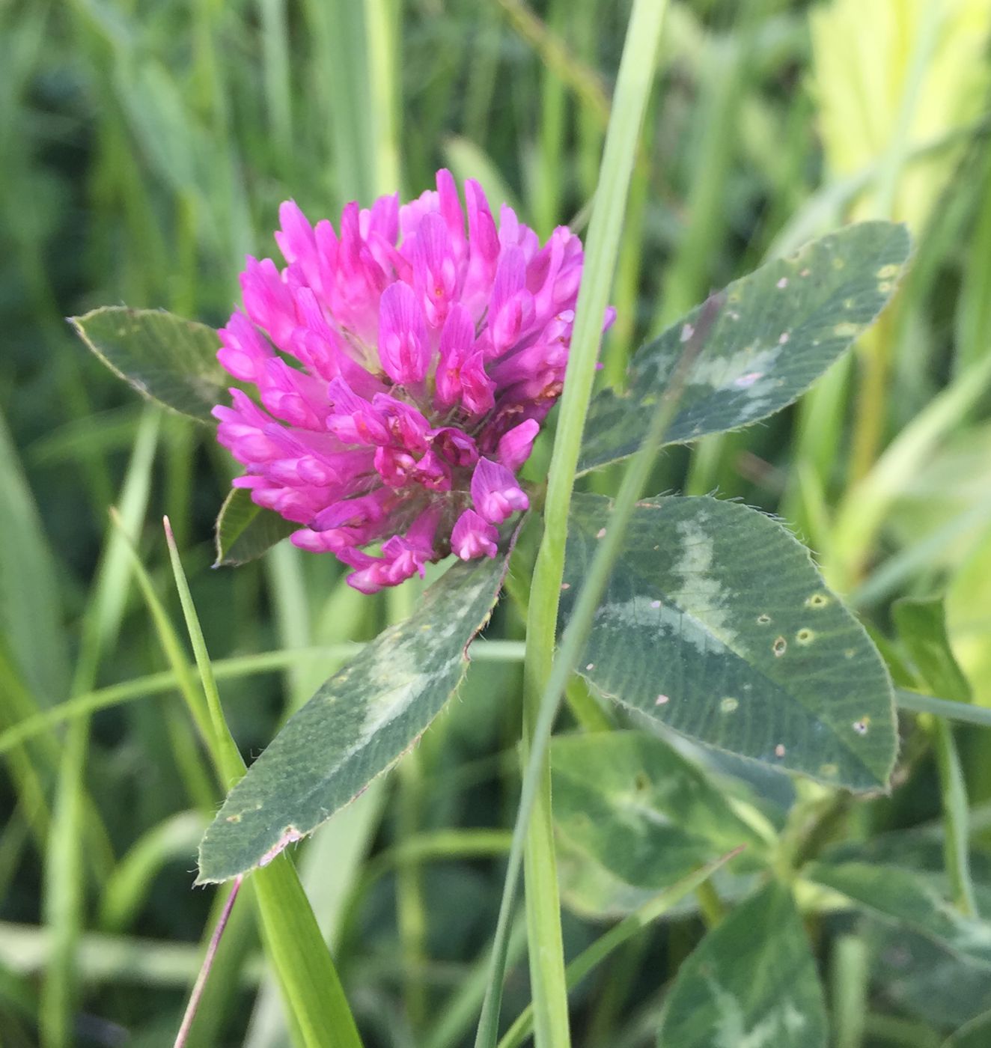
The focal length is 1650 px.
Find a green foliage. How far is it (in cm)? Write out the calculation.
Position in the image: (734, 641)
Edges: (574, 518), (891, 760)
Size in the image = sqrt((891 - 574)^2 + (760 - 518)^2) = 399 px
Real size ≈ 2.5 cm
Depth = focal length * real size / size in the image = 1650 * 2.5 / 399 = 10.3 cm
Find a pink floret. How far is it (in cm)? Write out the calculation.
Position in the image: (399, 375)
Edges: (317, 552), (481, 190)
Size in the image = sqrt((481 - 317)^2 + (552 - 190)^2) = 397 px
Real size ≈ 2.8 cm
Depth = focal length * real size / size in the image = 1650 * 2.8 / 397 = 11.6 cm
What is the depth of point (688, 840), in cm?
12.8
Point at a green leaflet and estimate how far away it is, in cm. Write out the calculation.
Position in the image: (757, 342)
Edges: (578, 464), (909, 241)
Size in the image = sqrt((909 - 578)^2 + (464 - 241)^2) = 399 px
Real size ≈ 2.9 cm
Depth = focal length * real size / size in the image = 1650 * 2.9 / 399 = 12.0 cm
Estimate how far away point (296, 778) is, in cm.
10.3
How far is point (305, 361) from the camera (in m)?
0.11
